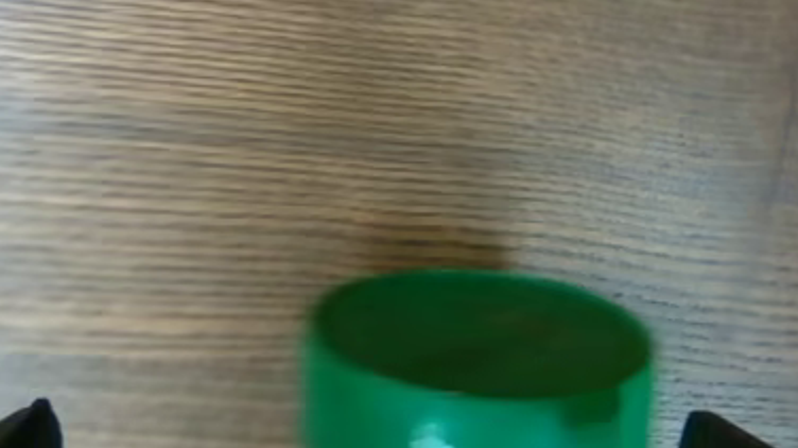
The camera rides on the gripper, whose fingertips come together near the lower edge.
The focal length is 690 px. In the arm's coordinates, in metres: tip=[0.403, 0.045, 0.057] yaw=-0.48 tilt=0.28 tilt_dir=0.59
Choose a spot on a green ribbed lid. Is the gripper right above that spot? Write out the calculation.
Green ribbed lid: at (480, 366)
Going straight down, the gripper lands at: (346, 359)
Error right in the picture: about 0.024 m
Error up in the picture: about -0.001 m
Picture right, in the arm's axes = (cos(yaw), sin(yaw)) = (cos(-0.48), sin(-0.48)) = (0.887, -0.462)
Picture up, in the arm's axes = (-sin(yaw), cos(yaw)) = (0.462, 0.887)
Move = error right * picture right + error up * picture up = 0.024 * (0.887, -0.462) + (-0.001) * (0.462, 0.887) = (0.021, -0.012) m
Target = tip + move = (0.403, 0.045) + (0.021, -0.012) = (0.424, 0.033) m
Length of the move = sqrt(0.021^2 + (-0.012)^2) = 0.024 m
Lined up (within 0.02 m)? 0.024 >= 0.02, so no
